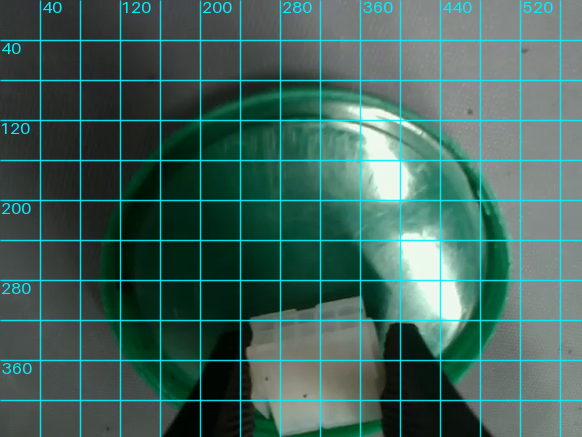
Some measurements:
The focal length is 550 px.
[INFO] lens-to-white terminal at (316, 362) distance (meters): 0.113
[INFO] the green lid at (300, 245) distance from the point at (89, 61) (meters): 0.055
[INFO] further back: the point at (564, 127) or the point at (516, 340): point at (516, 340)
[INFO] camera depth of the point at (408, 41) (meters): 0.104
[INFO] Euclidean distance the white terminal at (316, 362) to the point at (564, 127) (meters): 0.069
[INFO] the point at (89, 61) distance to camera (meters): 0.105
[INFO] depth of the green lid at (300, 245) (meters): 0.119
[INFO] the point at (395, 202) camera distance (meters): 0.115
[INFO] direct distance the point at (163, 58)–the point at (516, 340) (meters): 0.104
